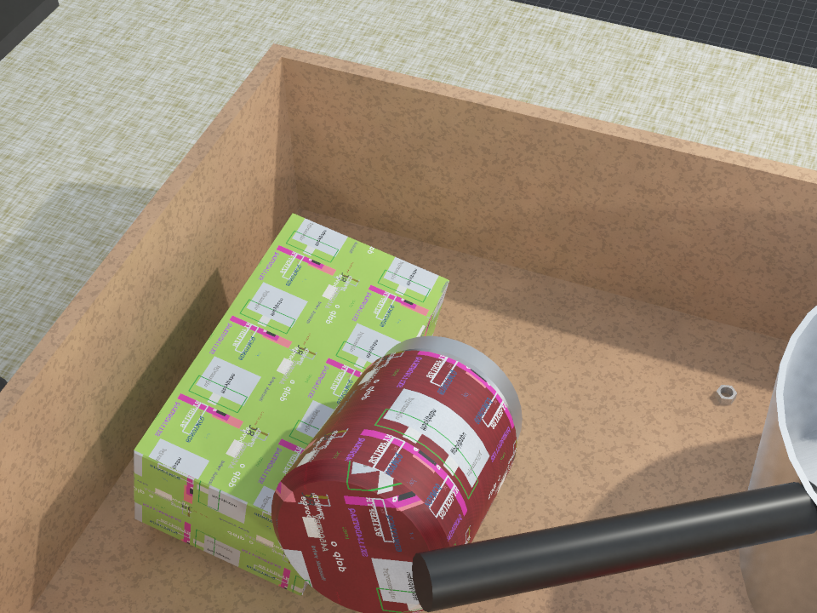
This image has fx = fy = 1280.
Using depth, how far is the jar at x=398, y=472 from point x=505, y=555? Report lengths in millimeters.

A straight line from the jar at x=398, y=472 to point x=505, y=555 would be 54 mm long.

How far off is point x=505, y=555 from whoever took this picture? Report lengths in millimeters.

The camera's distance to point x=505, y=555 comes out to 478 mm.

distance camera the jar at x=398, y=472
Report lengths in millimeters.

The distance between the lens and the jar at x=398, y=472 is 502 mm.

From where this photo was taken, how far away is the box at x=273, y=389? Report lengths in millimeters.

The distance between the lens and the box at x=273, y=389 is 619 mm.

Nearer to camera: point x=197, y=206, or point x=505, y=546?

Of point x=197, y=206 and point x=505, y=546, the lower depth value goes to point x=505, y=546.

